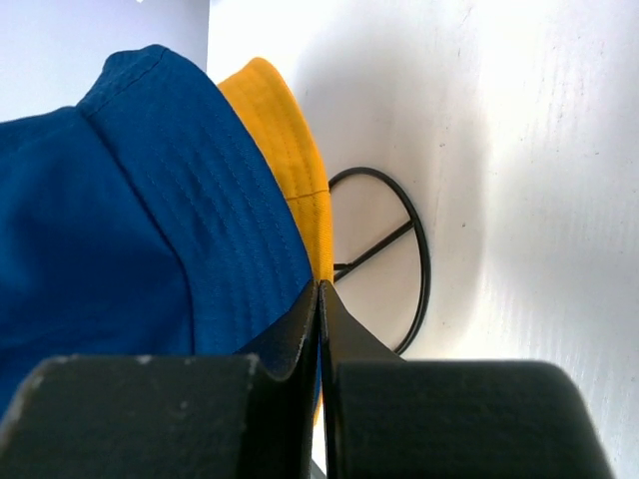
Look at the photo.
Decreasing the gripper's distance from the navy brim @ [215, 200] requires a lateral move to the left.
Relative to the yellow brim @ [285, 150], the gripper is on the right.
